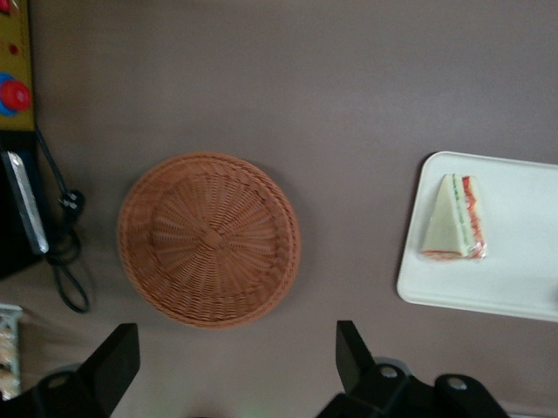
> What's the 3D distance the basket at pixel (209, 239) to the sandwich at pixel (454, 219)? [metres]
0.407 metres.
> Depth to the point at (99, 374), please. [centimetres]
11.1 centimetres.
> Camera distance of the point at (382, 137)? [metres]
0.544 metres.
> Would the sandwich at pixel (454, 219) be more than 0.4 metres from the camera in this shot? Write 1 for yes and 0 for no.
1
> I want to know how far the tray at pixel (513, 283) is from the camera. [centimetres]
58.4 centimetres.
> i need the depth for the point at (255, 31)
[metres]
0.519 metres.
